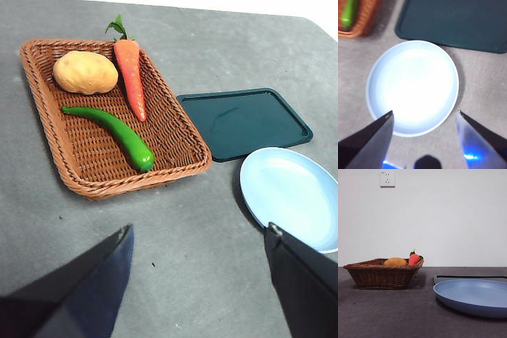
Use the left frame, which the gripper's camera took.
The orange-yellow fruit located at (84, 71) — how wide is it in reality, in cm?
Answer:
6.2
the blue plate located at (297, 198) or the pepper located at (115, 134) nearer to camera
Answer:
pepper
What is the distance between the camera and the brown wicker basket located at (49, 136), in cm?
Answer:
36.8
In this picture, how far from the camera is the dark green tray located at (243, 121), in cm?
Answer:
61.7
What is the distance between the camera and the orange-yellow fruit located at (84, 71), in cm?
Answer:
46.6
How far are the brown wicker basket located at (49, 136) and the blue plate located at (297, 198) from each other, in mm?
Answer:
383
